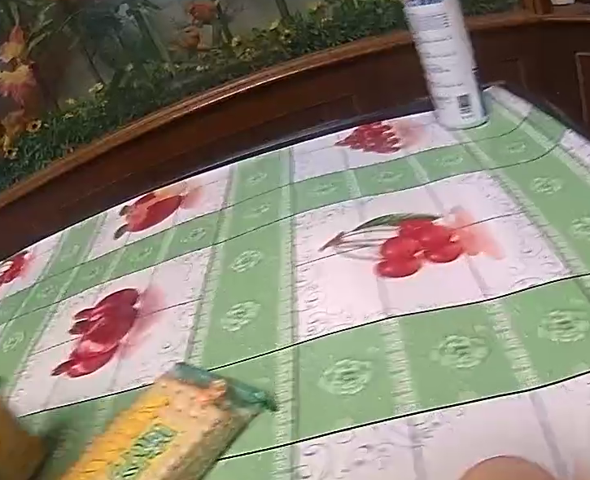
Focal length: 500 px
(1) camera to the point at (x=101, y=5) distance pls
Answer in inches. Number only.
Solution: 41.8
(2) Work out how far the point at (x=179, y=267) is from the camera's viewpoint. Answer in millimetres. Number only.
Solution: 348
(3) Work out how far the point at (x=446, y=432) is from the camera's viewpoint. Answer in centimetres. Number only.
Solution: 16.5
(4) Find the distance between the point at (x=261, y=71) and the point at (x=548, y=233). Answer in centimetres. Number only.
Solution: 97.7
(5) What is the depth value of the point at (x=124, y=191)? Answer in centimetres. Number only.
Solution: 119.1
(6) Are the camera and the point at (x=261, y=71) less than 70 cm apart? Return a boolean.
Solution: False
